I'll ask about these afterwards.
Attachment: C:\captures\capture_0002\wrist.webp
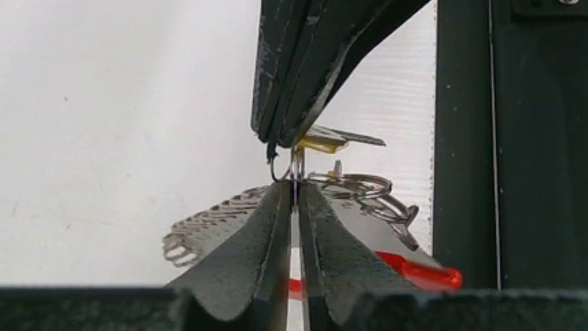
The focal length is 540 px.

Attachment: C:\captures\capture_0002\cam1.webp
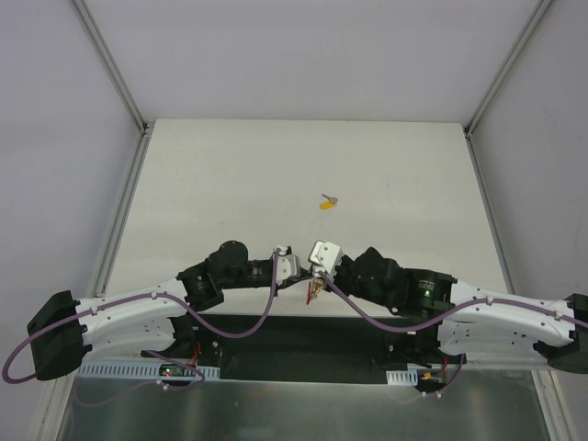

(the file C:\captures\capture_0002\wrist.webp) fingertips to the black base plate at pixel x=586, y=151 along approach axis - 0.105 m
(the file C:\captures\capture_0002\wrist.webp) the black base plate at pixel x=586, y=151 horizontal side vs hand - right
